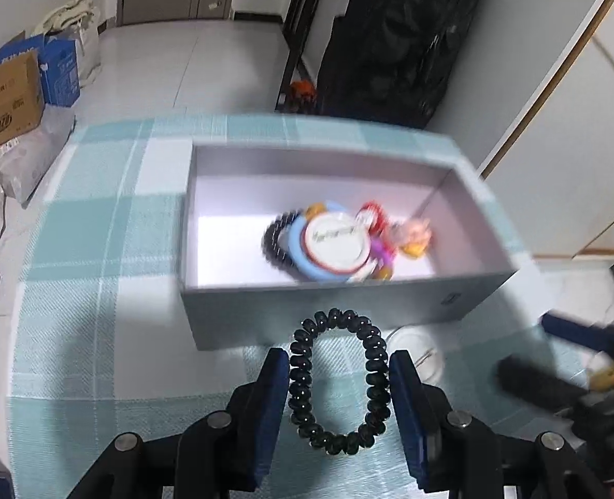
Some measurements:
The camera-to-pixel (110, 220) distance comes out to 20 centimetres.
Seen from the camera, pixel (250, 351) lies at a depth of 17 centimetres.
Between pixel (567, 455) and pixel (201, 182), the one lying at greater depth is pixel (201, 182).
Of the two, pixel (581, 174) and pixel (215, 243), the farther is pixel (581, 174).
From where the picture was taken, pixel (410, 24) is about 36 centimetres away.
